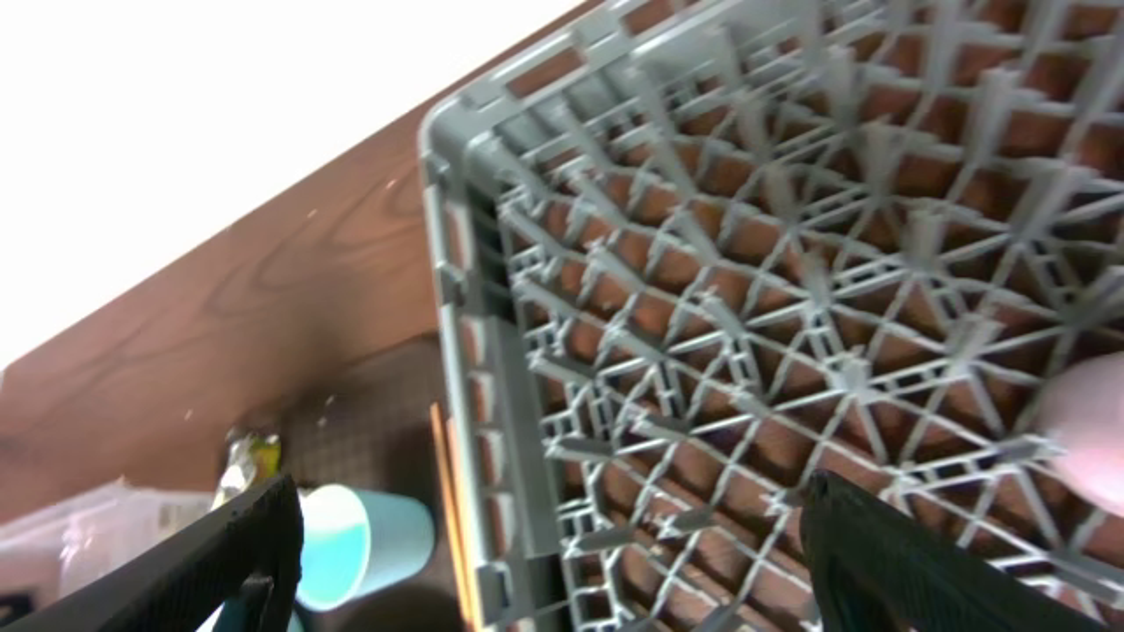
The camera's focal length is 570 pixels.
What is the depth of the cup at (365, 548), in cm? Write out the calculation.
Real size ≈ 6.4 cm
Endpoints: (364, 594), (368, 493)
Size in pixels = √((368 − 364)² + (594 − 493)²) = 101 px
Depth = focal length × real size / size in pixels = 570 × 6.4 / 101 = 36.1 cm
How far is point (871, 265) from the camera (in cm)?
33.2
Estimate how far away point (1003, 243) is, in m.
0.308
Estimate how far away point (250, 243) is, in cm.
67.2
